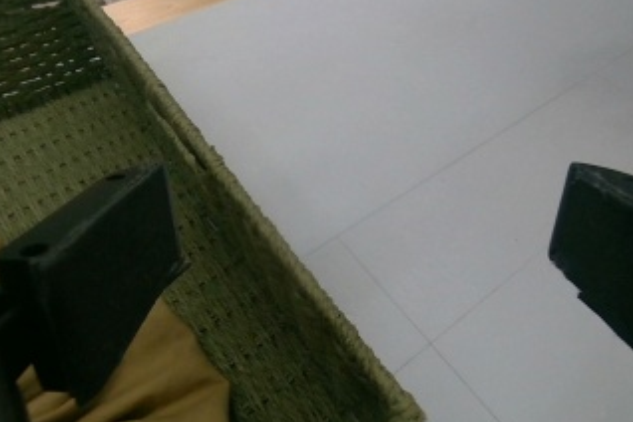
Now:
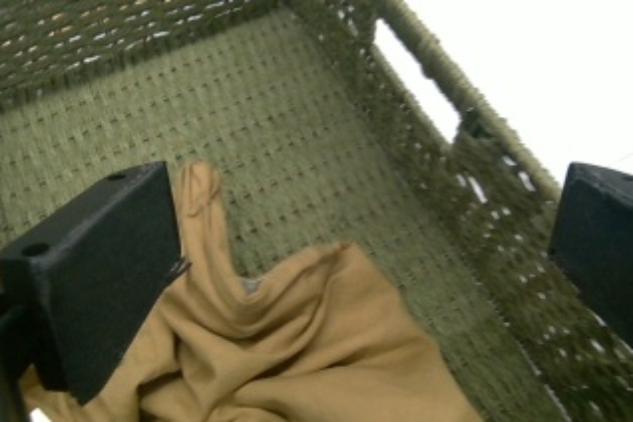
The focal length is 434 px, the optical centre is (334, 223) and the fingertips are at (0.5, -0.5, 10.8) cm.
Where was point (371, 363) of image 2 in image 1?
[159, 413]
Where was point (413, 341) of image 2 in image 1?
[202, 384]
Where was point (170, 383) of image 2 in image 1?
out of view
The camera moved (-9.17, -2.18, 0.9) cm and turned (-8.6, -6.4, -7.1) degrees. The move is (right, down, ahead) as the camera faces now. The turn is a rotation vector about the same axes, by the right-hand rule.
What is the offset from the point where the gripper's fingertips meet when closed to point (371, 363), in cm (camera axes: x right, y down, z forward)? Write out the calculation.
Match in image 1: (159, 413)
Lens distortion: small
Without the rotation = (159, 413) rotated by (8.6, 6.4, 7.1) degrees = (204, 316)
Shift in x = 204 - 371 = -167 px
Pixels from centre = 204 - 334 = -130 px
Depth = (focal length · move right - pixels from centre · move ahead) / shift = (434 · (-9.17) - (-130) · 0.9) / (-167) = (-3979.78 - (-117)) / (-167) = -3862.78 / (-167) = 23.1 cm
Right of the camera = (x - centre x) · depth / focal length = (371 - 334) · 23.1 / 434 = 2.0 cm
Down from the camera = (y - centre y) · depth / focal length = (363 - 223) · 23.1 / 434 = 7.5 cm
From the fingertips = (right, down, depth) - fingertips = (2.0, 7.5, 23.1) - (0.5, -0.5, 10.8) = (1.5, 8.0, 12.3) cm
Between the fingers? no
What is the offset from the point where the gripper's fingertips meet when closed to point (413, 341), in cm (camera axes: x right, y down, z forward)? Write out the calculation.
Match in image 1: (202, 384)
Lens distortion: small
Without the rotation = (202, 384) rotated by (8.6, 6.4, 7.1) degrees = (244, 297)
Shift in x = 244 - 413 = -169 px
Pixels from centre = 244 - 334 = -90 px
Depth = (focal length · move right - pixels from centre · move ahead) / shift = (434 · (-9.17) - (-90) · 0.9) / (-169) = (-3979.78 - (-81)) / (-169) = -3898.78 / (-169) = 23.1 cm
Right of the camera = (x - centre x) · depth / focal length = (413 - 334) · 23.1 / 434 = 4.2 cm
Down from the camera = (y - centre y) · depth / focal length = (341 - 223) · 23.1 / 434 = 6.3 cm
From the fingertips = (right, down, depth) - fingertips = (4.2, 6.3, 23.1) - (0.5, -0.5, 10.8) = (3.7, 6.8, 12.3) cm
Between the fingers? no
